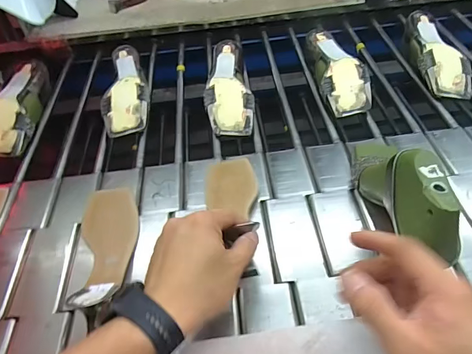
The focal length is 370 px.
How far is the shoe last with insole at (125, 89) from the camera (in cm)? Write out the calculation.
Edges: (125, 44), (125, 135)
Real size ≈ 16.7 cm
Apparent size = 135 - 44 = 91 px
Distance from the camera = focal length * real size / apparent size = 370 * 16.7 / 91 = 67.9 cm
